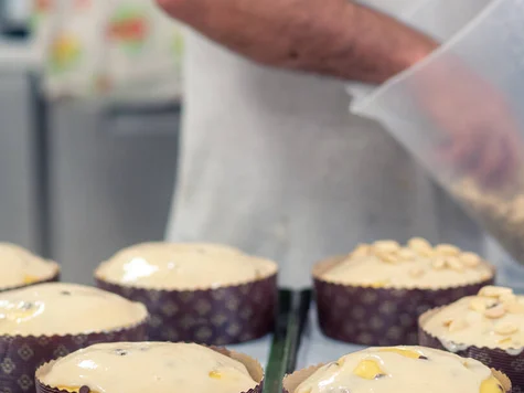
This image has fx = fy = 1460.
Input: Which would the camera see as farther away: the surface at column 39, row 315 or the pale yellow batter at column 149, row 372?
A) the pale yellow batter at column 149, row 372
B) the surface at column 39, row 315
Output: B) the surface at column 39, row 315
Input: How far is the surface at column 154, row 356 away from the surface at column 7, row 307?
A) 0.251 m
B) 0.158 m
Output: A) 0.251 m
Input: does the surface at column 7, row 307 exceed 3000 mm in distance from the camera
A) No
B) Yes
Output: A) No
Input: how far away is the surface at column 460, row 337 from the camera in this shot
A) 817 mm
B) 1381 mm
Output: B) 1381 mm
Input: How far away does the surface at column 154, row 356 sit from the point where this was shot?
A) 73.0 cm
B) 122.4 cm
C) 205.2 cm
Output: B) 122.4 cm
